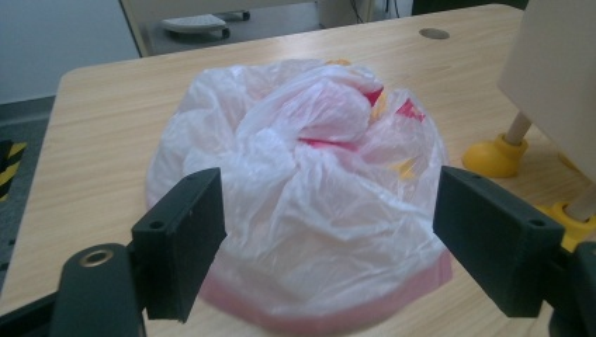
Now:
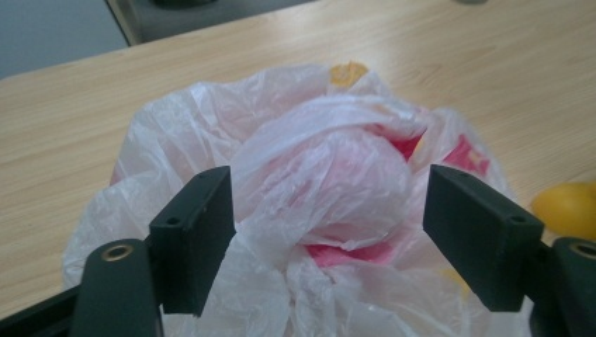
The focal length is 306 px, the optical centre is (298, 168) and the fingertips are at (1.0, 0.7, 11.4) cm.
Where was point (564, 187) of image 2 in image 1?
[482, 143]
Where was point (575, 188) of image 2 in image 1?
[488, 143]
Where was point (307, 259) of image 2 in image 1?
[306, 145]
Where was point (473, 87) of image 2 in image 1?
[430, 90]
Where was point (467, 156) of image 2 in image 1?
[410, 109]
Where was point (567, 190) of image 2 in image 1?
[483, 144]
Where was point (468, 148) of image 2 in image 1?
[411, 105]
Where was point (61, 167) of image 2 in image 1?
[124, 124]
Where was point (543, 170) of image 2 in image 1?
[473, 139]
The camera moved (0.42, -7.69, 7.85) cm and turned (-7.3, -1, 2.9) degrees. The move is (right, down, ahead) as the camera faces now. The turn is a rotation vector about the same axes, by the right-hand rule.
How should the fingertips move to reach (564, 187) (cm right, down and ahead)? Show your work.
In image 1: (482, 143)
Lens distortion: small
With the camera's turn undone = (482, 143) rotated by (7.3, 1, -2.9) degrees = (491, 93)
Parallax in y = 93 - 187 = -94 px
Pixels from centre = 93 - 168 = -75 px
Depth = (focal length × move down - pixels from centre × move ahead) / parallax = (306 × (-7.69) - (-75) × 7.85) / (-94) = (-2353.14 - (-588.75)) / (-94) = -1764.39 / (-94) = 18.8 cm
Right of the camera ≈ 16.5 cm
Down from the camera ≈ 1.2 cm
Offset = (right, down, depth) - fingertips = (16.5, 1.2, 18.8) - (1.0, 0.7, 11.4) = (15.5, 0.5, 7.4) cm
Would the fingertips close on that exact spot? no
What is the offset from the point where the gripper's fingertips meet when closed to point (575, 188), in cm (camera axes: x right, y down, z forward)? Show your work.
In image 1: (488, 143)
Lens distortion: small
With the camera's turn undone = (488, 143) rotated by (7.3, 1, -2.9) degrees = (497, 92)
Parallax in y = 92 - 188 = -96 px
Pixels from centre = 92 - 168 = -76 px
Depth = (focal length × move down - pixels from centre × move ahead) / parallax = (306 × (-7.69) - (-76) × 7.85) / (-96) = (-2353.14 - (-596.6)) / (-96) = -1756.54 / (-96) = 18.3 cm
Right of the camera ≈ 16.8 cm
Down from the camera ≈ 1.2 cm
Offset = (right, down, depth) - fingertips = (16.8, 1.2, 18.3) - (1.0, 0.7, 11.4) = (15.8, 0.5, 6.9) cm
Would the fingertips close on that exact spot? no
